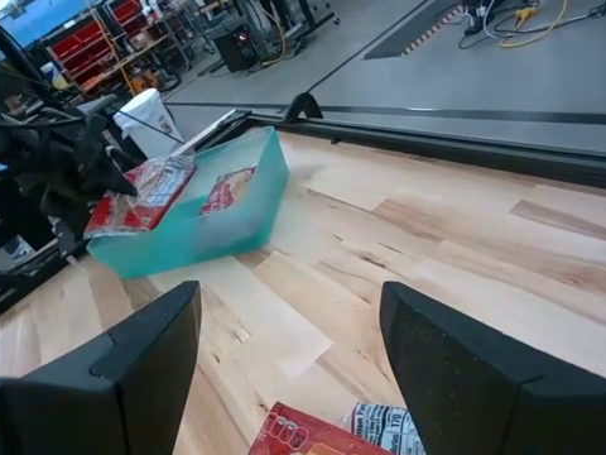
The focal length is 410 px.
Relative to the TCP, is the red popcorn bag at [296, 435] off to the right? -> Yes.
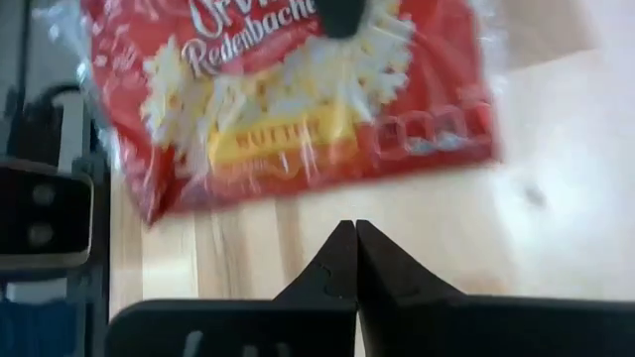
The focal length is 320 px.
Relative to the TCP, is the red bag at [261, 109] off to the right? -> No.
